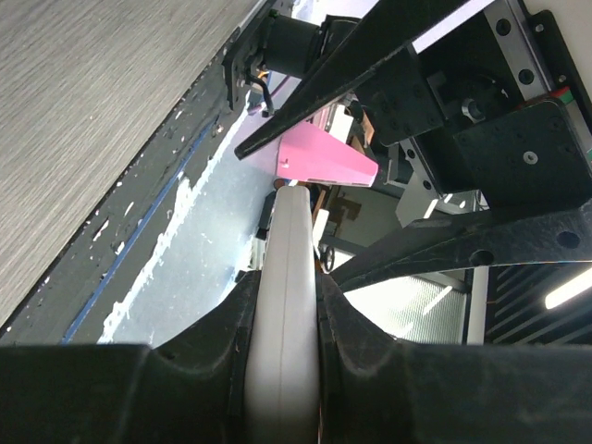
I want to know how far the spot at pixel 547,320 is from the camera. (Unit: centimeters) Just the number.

336.3

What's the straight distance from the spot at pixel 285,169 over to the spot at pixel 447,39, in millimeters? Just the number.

680

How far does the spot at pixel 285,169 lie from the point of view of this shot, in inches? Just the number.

33.2

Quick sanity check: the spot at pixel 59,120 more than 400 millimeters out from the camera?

Nope.

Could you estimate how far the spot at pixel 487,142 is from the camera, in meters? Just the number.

0.168

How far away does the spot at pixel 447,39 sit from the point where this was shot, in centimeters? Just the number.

17.0

